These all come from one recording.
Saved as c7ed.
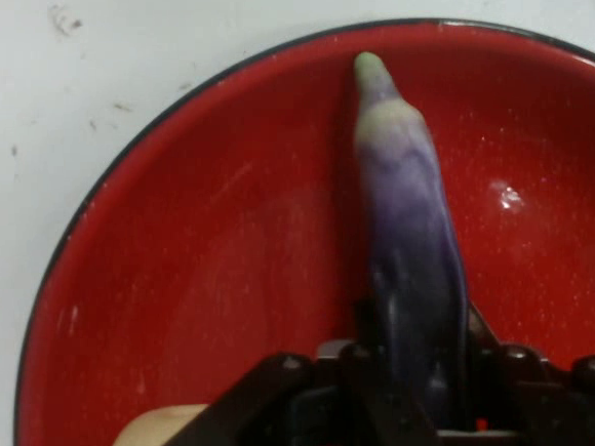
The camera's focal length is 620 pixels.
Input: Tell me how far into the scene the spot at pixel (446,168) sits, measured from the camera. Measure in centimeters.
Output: Around 21.7 centimetres.
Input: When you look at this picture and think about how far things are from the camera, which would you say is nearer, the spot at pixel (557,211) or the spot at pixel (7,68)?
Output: I'd say the spot at pixel (557,211).
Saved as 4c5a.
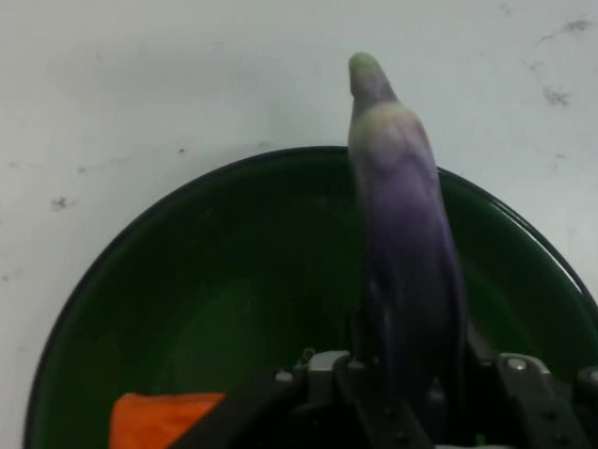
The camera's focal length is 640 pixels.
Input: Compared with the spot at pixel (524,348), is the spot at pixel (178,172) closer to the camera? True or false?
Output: False
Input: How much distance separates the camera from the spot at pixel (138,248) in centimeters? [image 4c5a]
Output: The depth is 26.6 centimetres.
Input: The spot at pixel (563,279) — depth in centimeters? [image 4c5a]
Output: Depth: 25.9 centimetres.
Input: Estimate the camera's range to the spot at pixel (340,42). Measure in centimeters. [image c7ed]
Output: That's 20.2 centimetres.
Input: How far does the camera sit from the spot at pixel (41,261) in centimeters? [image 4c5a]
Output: Somewhere near 29.7 centimetres.
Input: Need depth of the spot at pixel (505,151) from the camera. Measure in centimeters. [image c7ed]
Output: Depth: 21.1 centimetres.
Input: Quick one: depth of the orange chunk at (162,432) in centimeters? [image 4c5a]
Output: I'd estimate 21.0 centimetres.
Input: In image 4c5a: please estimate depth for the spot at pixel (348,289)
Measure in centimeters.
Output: The spot at pixel (348,289) sits about 27.5 centimetres away.
